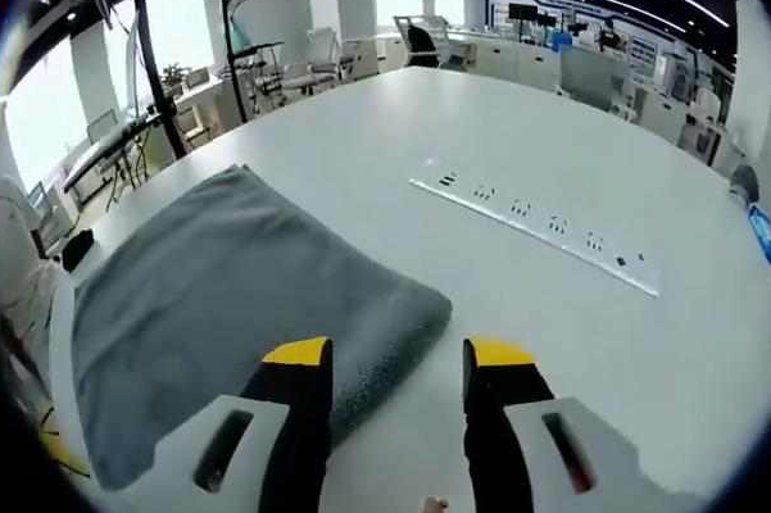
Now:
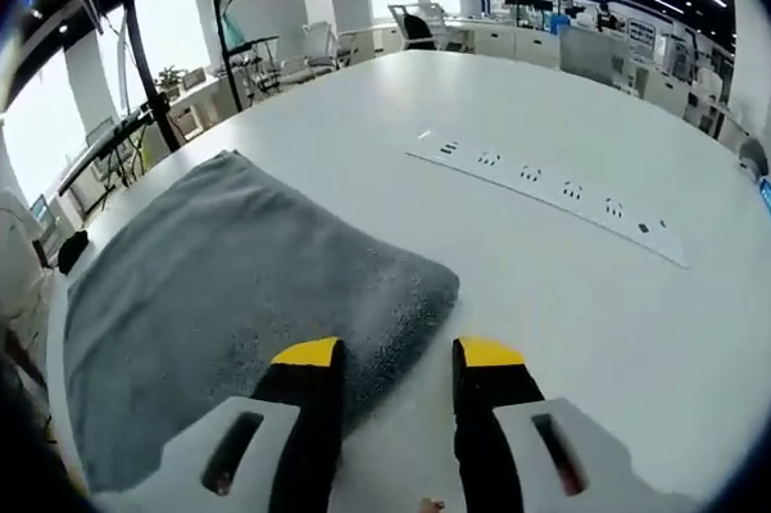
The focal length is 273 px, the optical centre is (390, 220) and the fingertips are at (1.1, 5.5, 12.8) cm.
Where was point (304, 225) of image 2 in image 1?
[317, 249]
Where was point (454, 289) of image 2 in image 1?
[448, 311]
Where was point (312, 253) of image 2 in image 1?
[323, 276]
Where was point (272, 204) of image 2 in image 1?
[286, 226]
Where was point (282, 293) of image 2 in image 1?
[296, 311]
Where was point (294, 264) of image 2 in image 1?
[306, 285]
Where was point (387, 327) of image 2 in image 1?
[387, 342]
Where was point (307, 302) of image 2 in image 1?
[317, 320]
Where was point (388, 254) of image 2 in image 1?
[392, 280]
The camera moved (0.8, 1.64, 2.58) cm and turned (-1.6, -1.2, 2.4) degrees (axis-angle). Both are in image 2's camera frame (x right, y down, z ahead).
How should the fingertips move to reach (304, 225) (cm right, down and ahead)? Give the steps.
Match in image 1: (317, 249)
Lens distortion: small
Corrected for the turn = (317, 249) rotated by (1.6, 1.2, -2.4) degrees = (324, 244)
Disparity in x = 324 - 304 = 20 px
Pixels from centre = 324 - 390 = -66 px
Depth = (focal length · move right - pixels from centre · move ahead) / disparity = (273 · 0.8 - (-66) · 2.58) / 20 = (218.4 - (-170.28)) / 20 = 388.68 / 20 = 19.4 cm
Right of the camera ≈ -6.3 cm
Down from the camera ≈ 0.3 cm
Offset = (right, down, depth) - fingertips = (-6.3, 0.3, 19.4) - (1.1, 5.5, 12.8) = (-7.4, -5.2, 6.6) cm
Between the fingers? no
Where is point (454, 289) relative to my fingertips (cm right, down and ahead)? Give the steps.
Match in image 1: (448, 311)
Lens distortion: too large to triangulate
Estimated depth ≈ 14.2 cm
Right of the camera ≈ 3.5 cm
Down from the camera ≈ 3.7 cm
Offset = (right, down, depth) - fingertips = (3.5, 3.7, 14.2) - (1.1, 5.5, 12.8) = (2.4, -1.8, 1.4) cm
Between the fingers? maybe
